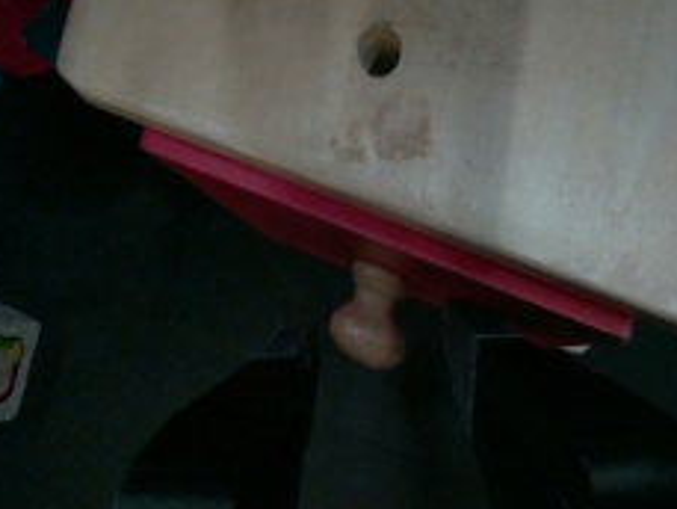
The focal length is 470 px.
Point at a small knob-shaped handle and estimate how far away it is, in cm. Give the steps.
Pixel: (371, 332)
Opposite edges: (332, 315), (394, 315)
Span in pixels = 394 − 332 = 62 px
True span ≈ 1.9 cm
Depth = focal length × true span / span in pixels = 470 × 1.9 / 62 = 14.4 cm
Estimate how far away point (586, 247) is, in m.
0.08
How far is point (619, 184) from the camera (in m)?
0.08
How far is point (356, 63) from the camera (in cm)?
9.6
